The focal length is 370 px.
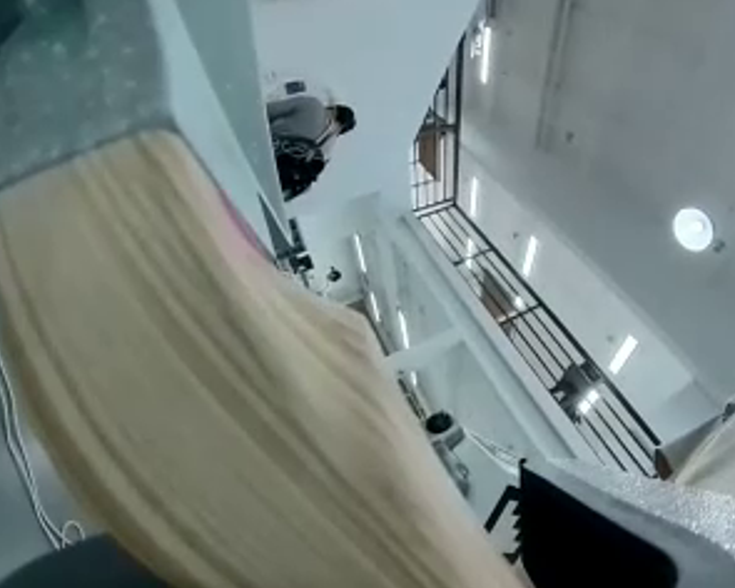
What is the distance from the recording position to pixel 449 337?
4586 millimetres

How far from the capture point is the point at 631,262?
4.74 m

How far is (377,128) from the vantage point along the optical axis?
10.986ft

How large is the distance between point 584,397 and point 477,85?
6377mm

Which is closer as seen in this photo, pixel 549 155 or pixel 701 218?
pixel 701 218

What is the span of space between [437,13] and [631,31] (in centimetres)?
322.0

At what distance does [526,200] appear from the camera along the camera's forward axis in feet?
20.09

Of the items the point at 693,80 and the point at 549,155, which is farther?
the point at 549,155

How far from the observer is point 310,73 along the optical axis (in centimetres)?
271.9

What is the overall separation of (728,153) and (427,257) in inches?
166.71

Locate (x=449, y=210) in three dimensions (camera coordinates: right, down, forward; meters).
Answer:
(1.403, -1.479, 6.404)

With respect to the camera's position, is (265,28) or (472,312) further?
(472,312)

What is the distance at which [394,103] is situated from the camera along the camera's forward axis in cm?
319.2

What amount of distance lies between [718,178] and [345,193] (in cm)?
444.7

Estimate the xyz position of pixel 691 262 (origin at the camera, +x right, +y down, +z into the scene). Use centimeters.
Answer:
(427.0, -41.1, 380.6)

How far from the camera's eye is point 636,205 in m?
4.42

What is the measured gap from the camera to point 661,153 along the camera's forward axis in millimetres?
3777
